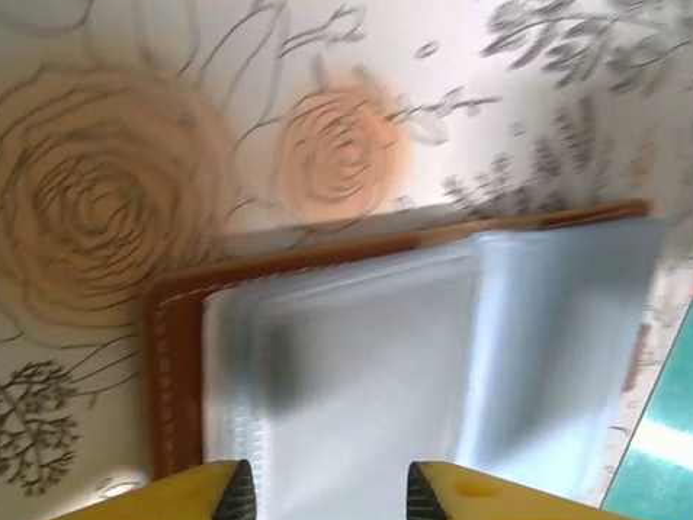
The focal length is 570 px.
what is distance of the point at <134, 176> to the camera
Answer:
Around 81 mm.
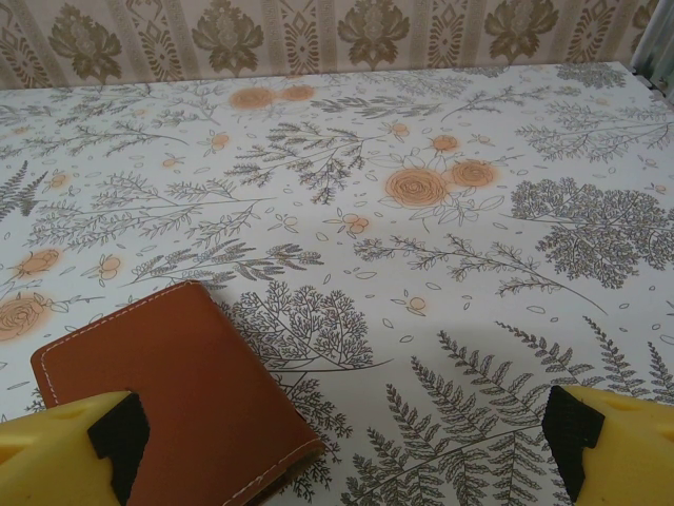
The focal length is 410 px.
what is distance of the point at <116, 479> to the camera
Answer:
Around 83 mm.
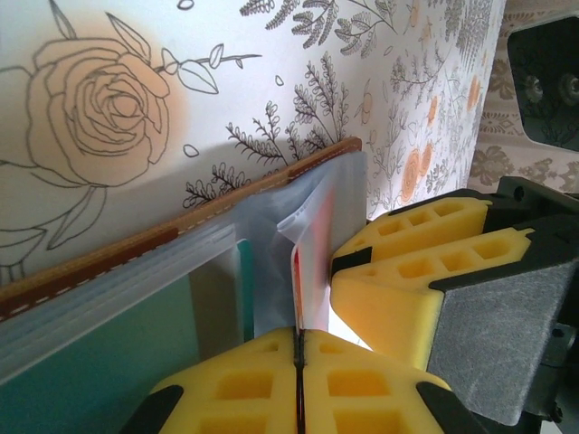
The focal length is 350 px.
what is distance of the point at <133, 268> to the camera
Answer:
Around 70 mm.
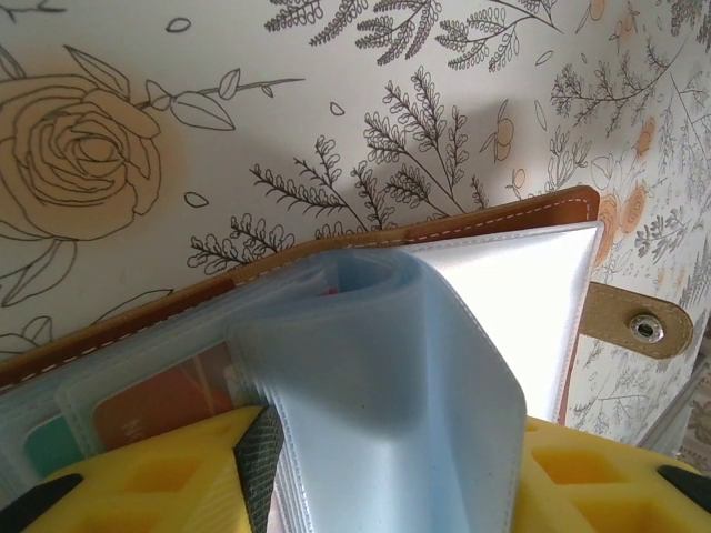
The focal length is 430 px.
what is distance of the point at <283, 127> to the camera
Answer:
Around 91 mm.
